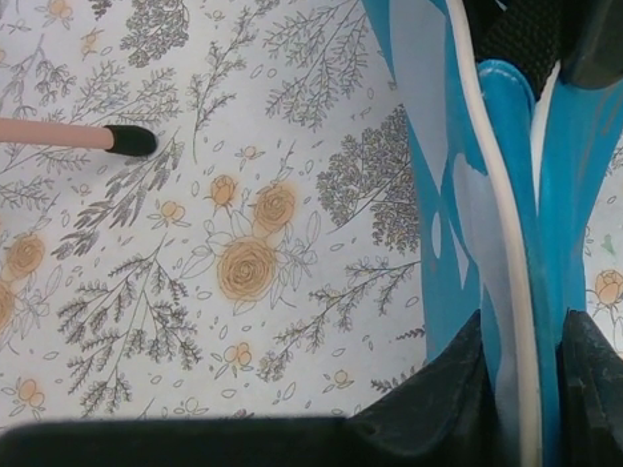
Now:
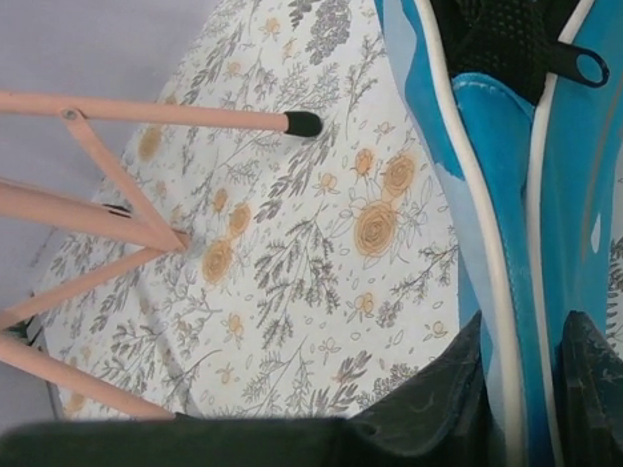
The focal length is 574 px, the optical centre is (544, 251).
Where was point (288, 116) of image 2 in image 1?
[112, 131]
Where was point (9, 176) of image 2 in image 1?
out of view
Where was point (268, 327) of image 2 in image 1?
[88, 392]
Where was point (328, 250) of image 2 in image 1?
[178, 294]
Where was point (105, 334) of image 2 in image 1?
out of view
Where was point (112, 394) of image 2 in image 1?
out of view
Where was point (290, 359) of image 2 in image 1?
hidden
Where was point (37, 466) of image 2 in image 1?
on the gripper
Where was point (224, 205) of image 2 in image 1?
out of view
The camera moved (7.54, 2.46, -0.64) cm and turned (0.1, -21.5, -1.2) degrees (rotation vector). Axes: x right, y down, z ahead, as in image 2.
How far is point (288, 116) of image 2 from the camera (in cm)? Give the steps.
Match in image 1: (112, 131)
Lens distortion: too large to triangulate
Depth by eye ≈ 43.1 cm
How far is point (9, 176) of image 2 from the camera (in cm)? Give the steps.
Match in image 1: out of view, so can't triangulate
Depth by eye ≈ 58.1 cm
